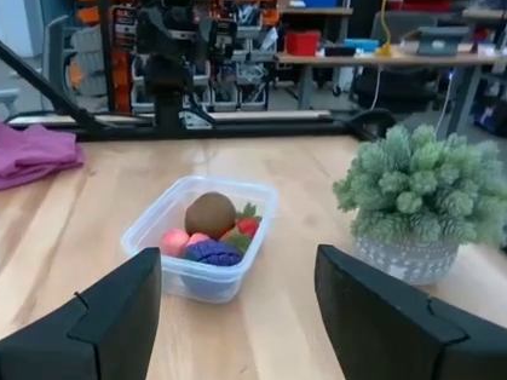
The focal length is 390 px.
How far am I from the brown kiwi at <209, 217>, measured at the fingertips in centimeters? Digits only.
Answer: 30.7
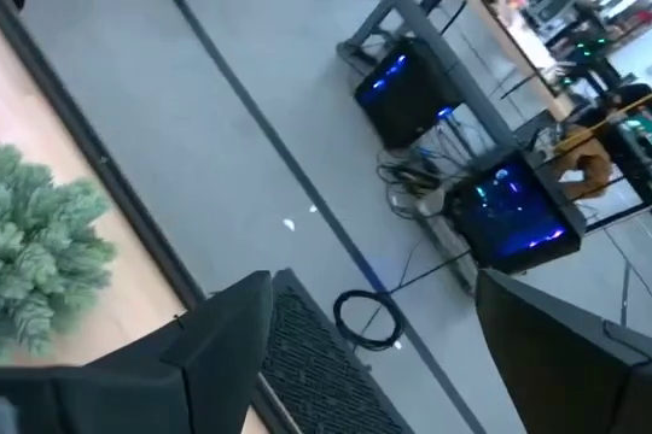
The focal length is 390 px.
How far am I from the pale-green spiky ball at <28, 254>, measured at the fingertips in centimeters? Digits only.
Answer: 25.2
